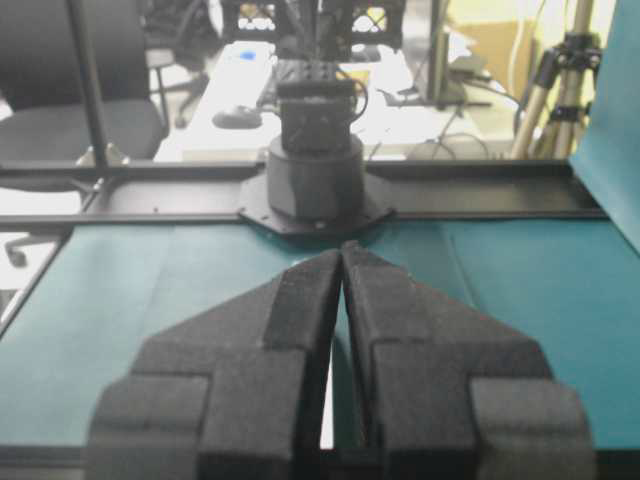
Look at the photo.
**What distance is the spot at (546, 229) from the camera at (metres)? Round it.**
I'd estimate 0.56 m.

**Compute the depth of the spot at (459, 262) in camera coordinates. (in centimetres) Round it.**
Approximately 51 cm.

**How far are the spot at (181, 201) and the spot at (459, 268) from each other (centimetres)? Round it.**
About 28 cm apart.

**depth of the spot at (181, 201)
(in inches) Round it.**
Roughly 25 in.

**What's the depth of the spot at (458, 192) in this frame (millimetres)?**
The camera is 629 mm from the spot at (458, 192).

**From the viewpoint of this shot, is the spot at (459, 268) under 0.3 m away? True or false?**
False

